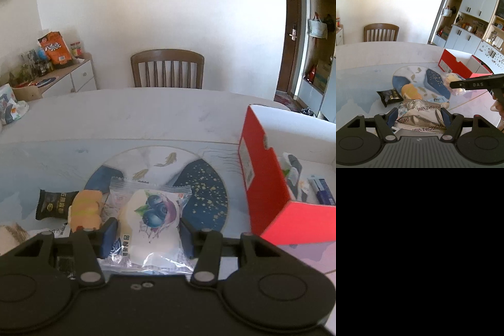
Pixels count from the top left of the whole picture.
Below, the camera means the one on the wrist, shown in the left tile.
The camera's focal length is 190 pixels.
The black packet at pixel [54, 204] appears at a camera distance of 256 mm.
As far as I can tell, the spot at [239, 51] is 1015 mm from the camera.
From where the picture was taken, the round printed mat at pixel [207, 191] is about 314 mm away.
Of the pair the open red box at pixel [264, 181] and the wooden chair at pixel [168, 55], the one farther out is the wooden chair.
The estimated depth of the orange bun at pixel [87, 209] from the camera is 236 mm.
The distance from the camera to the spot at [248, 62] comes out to 1058 mm.
